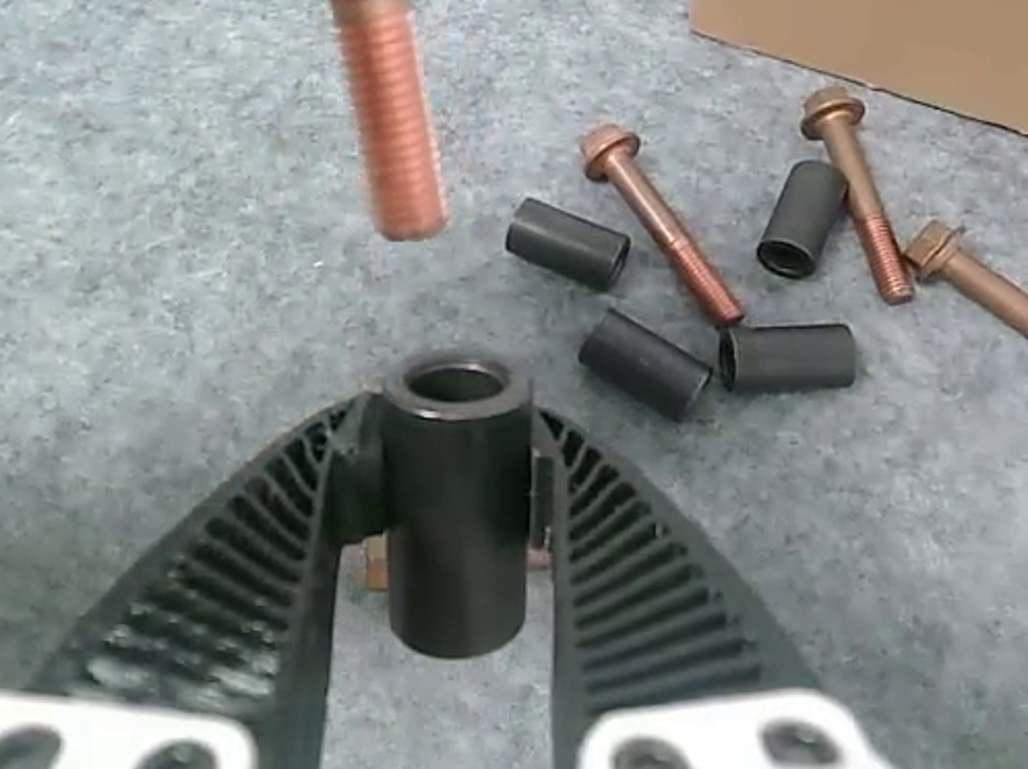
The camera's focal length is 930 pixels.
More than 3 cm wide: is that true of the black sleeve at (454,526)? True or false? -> false
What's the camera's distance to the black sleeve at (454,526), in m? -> approximately 0.123 m
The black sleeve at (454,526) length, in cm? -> approximately 4.3 cm
